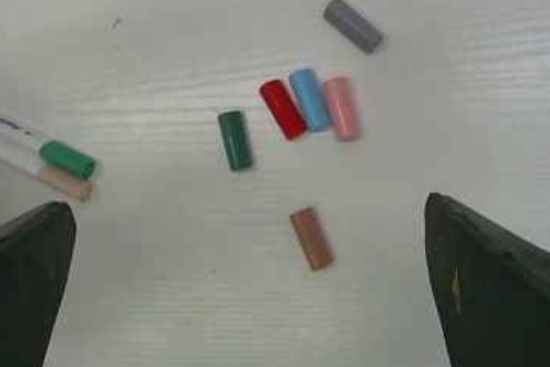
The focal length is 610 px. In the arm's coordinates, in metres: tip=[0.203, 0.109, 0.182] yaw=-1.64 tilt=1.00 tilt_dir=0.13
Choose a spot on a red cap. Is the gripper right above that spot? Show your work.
Red cap: pixel (281, 108)
Spot straight below the gripper: (357, 203)
Offset right in the image ≈ -0.035 m
Offset up in the image ≈ 0.048 m
Image right, in the arm's axes = (cos(yaw), sin(yaw)) = (cos(-1.64), sin(-1.64)) = (-0.069, -0.998)
Image up, in the arm's axes = (-sin(yaw), cos(yaw)) = (0.998, -0.069)
Move = offset right × image right + offset up × image up = -0.035 × (-0.069, -0.998) + 0.048 × (0.998, -0.069) = (0.050, 0.032) m
Target = tip + move = (0.203, 0.109) + (0.050, 0.032) = (0.253, 0.141) m
Length of the move = √(0.050² + 0.032²) = 0.059 m
Lined up (within 0.02 m)? 0.059 ≥ 0.02, so no
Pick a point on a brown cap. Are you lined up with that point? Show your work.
Brown cap: pixel (310, 238)
Spot straight below the gripper: (357, 203)
Offset right in the image ≈ -0.023 m
Offset up in the image ≈ -0.017 m
Image right, in the arm's axes = (cos(yaw), sin(yaw)) = (cos(-1.64), sin(-1.64)) = (-0.069, -0.998)
Image up, in the arm's axes = (-sin(yaw), cos(yaw)) = (0.998, -0.069)
Move = offset right × image right + offset up × image up = -0.023 × (-0.069, -0.998) + (-0.017) × (0.998, -0.069) = (-0.015, 0.024) m
Target = tip + move = (0.203, 0.109) + (-0.015, 0.024) = (0.188, 0.133) m
Length of the move = √((-0.015)² + 0.024²) = 0.028 m
Lined up (within 0.02 m)? 0.028 ≥ 0.02, so no
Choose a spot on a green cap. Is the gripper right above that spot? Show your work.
Green cap: pixel (236, 142)
Spot straight below the gripper: (357, 203)
Offset right in the image ≈ -0.059 m
Offset up in the image ≈ 0.032 m
Image right, in the arm's axes = (cos(yaw), sin(yaw)) = (cos(-1.64), sin(-1.64)) = (-0.069, -0.998)
Image up, in the arm's axes = (-sin(yaw), cos(yaw)) = (0.998, -0.069)
Move = offset right × image right + offset up × image up = -0.059 × (-0.069, -0.998) + 0.032 × (0.998, -0.069) = (0.036, 0.057) m
Target = tip + move = (0.203, 0.109) + (0.036, 0.057) = (0.239, 0.166) m
Length of the move = √(0.036² + 0.057²) = 0.067 m
Lined up (within 0.02 m)? 0.067 ≥ 0.02, so no
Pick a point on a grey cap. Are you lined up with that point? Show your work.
Grey cap: pixel (353, 23)
Spot straight below the gripper: (357, 203)
Offset right in the image ≈ 0.003 m
Offset up in the image ≈ 0.087 m
Image right, in the arm's axes = (cos(yaw), sin(yaw)) = (cos(-1.64), sin(-1.64)) = (-0.069, -0.998)
Image up, in the arm's axes = (-sin(yaw), cos(yaw)) = (0.998, -0.069)
Move = offset right × image right + offset up × image up = 0.003 × (-0.069, -0.998) + 0.087 × (0.998, -0.069) = (0.087, -0.009) m
Target = tip + move = (0.203, 0.109) + (0.087, -0.009) = (0.290, 0.100) m
Length of the move = √(0.087² + (-0.009)²) = 0.087 m
Lined up (within 0.02 m)? 0.087 ≥ 0.02, so no
